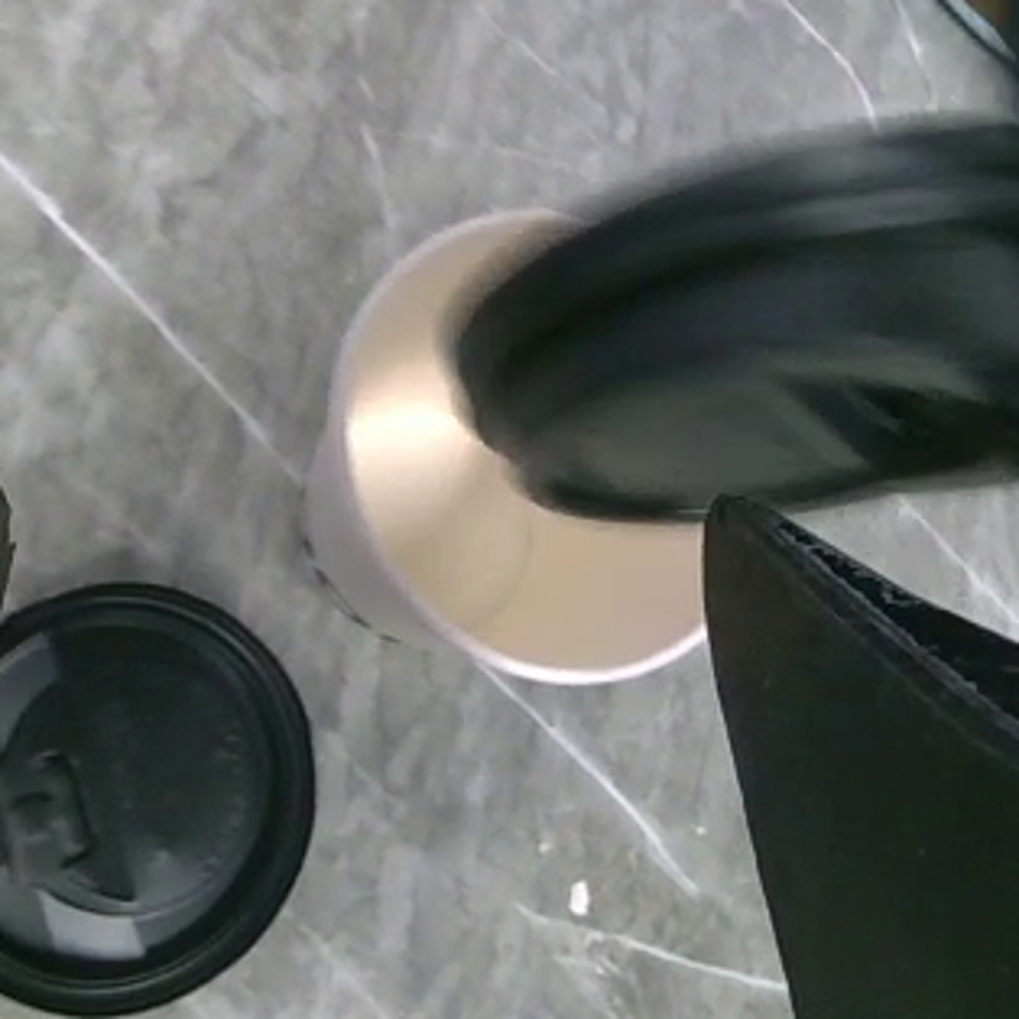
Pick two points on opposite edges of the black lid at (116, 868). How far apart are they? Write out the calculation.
True size ≈ 9.2 cm
Edges: (76, 1014), (190, 598)
Size in the image = √((190 - 76)² + (1014 - 598)²) = 431 px
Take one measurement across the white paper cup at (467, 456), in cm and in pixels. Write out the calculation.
True size ≈ 8.0 cm
Edges: (389, 272), (565, 684)
Size in the image = √((565 - 389)² + (684 - 272)²) = 448 px
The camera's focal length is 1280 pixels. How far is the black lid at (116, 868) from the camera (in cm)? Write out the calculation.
Distance = focal length × true size / size in the image = 1280 × 9.2 / 431 = 27.3 cm
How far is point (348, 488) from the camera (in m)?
0.22
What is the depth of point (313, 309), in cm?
34.5
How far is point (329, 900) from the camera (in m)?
0.30
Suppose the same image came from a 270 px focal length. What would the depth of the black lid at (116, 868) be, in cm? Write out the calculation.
Distance = focal length × true size / size in the image = 270 × 9.2 / 431 = 5.8 cm
